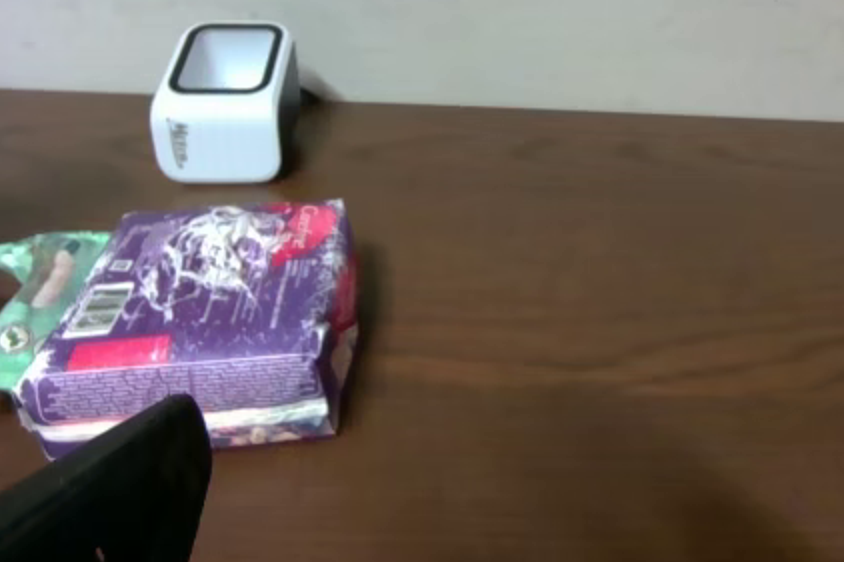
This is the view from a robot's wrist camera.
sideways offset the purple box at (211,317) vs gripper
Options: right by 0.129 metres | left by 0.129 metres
left by 0.129 metres
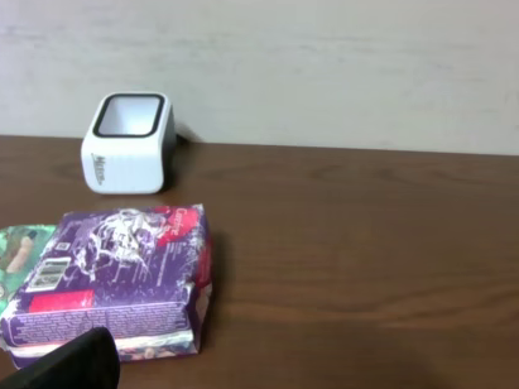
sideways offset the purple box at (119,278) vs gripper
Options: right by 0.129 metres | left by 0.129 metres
left by 0.129 metres
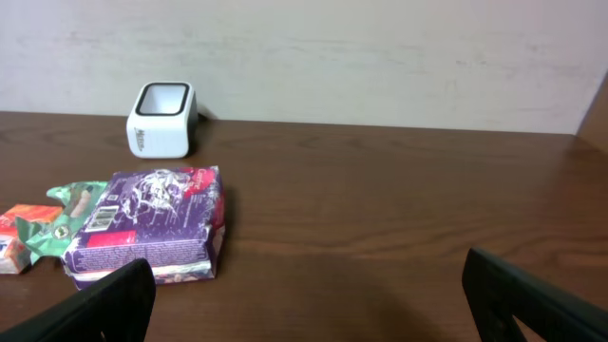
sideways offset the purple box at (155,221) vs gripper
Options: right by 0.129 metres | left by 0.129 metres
left by 0.129 metres
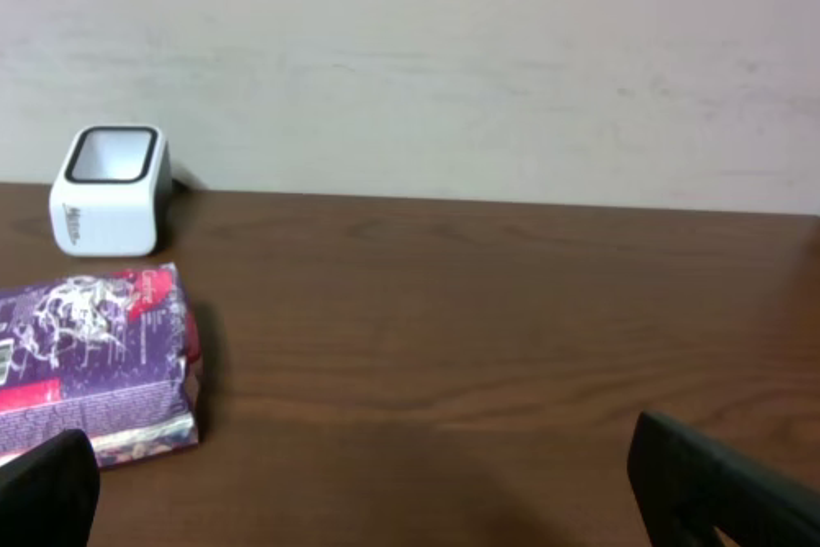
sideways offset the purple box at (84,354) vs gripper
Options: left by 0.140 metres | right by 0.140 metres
left by 0.140 metres
